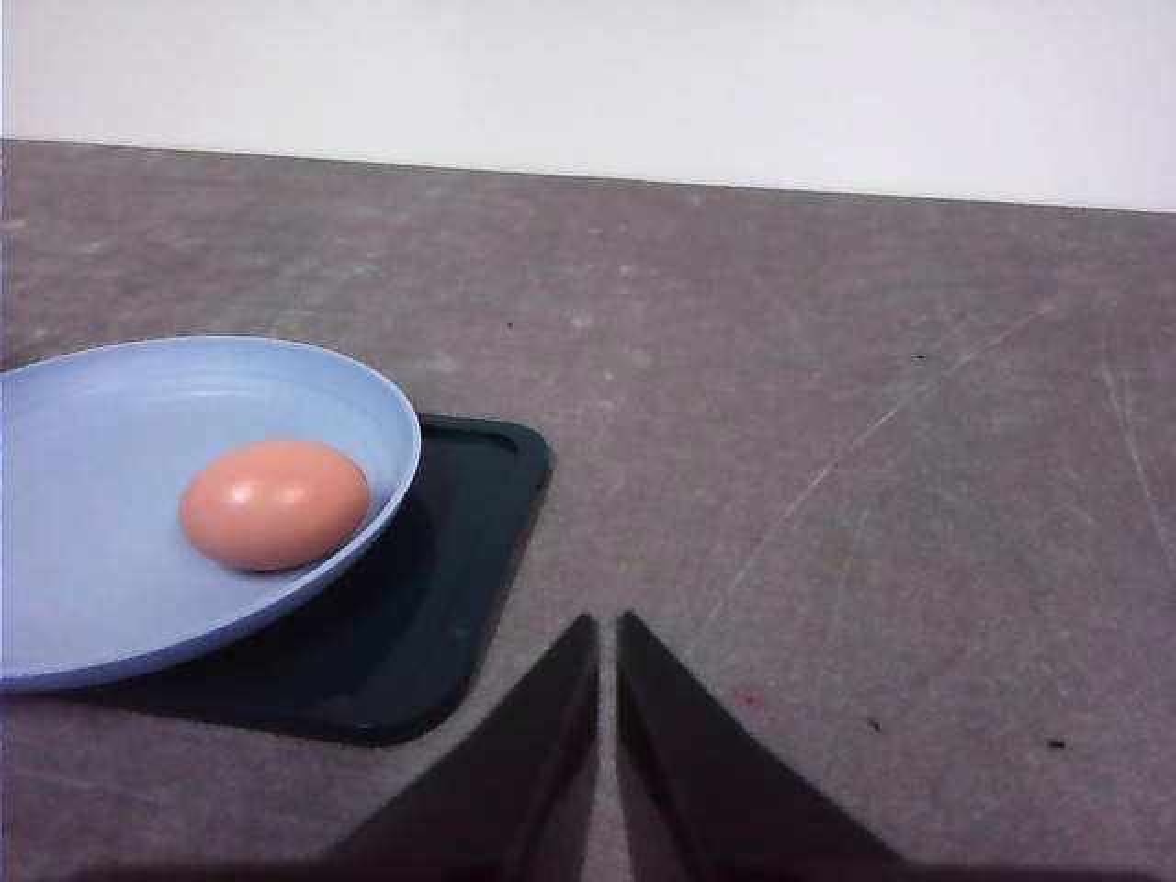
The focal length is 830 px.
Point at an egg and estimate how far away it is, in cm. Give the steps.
Position in the image: (276, 504)
Edge pixels: (269, 439), (280, 569)
Span in pixels = sqrt((280 - 269)^2 + (569 - 439)^2) = 130 px
Real span: about 4.4 cm
Depth = focal length * real span / span in pixels = 830 * 4.4 / 130 = 28.1 cm
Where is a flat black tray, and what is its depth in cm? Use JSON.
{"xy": [423, 623], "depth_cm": 27.3}
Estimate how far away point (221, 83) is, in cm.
70.7
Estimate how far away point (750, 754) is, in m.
0.08
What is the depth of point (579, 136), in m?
0.69
